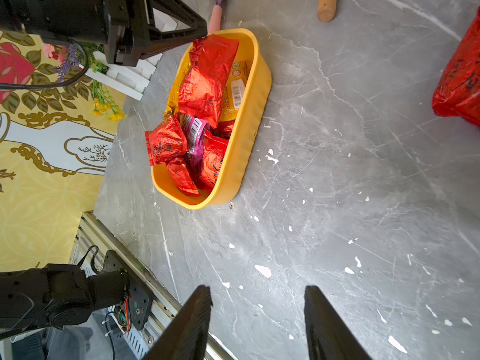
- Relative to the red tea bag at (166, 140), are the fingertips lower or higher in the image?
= lower
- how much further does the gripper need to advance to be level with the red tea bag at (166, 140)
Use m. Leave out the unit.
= 0.229
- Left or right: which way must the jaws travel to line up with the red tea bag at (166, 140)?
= left
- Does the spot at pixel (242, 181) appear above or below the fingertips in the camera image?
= above
